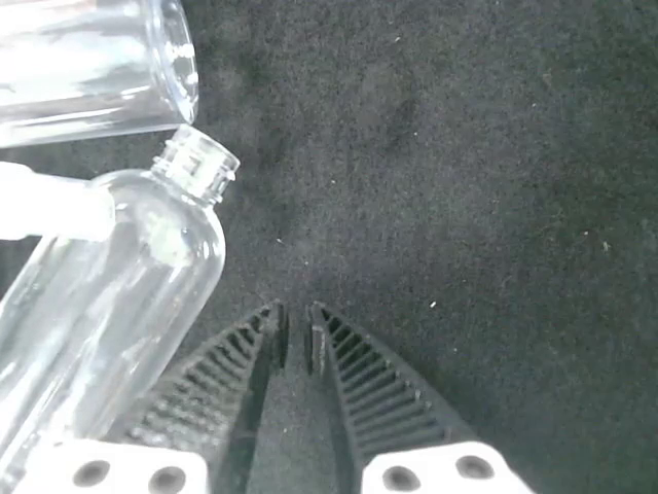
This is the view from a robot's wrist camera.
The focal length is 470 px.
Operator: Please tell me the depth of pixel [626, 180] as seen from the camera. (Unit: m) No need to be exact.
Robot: 0.14 meters
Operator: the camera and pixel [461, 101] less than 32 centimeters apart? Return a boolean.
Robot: True
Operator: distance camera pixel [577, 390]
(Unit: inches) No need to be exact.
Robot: 5 inches
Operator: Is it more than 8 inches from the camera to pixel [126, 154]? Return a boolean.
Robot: False
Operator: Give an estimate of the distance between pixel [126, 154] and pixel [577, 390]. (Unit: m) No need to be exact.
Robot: 0.15 meters
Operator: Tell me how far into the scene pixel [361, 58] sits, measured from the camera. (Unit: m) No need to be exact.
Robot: 0.14 meters
